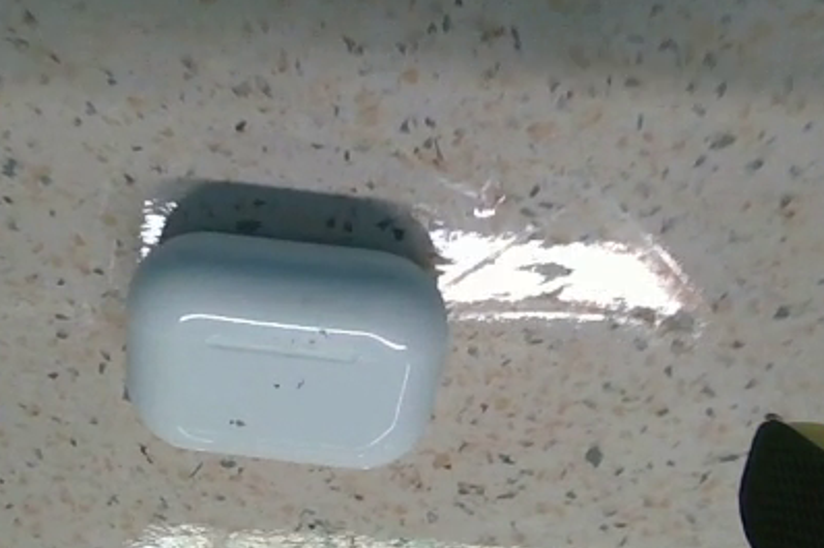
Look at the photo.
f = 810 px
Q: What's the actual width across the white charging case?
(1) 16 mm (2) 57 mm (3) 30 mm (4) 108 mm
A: 2
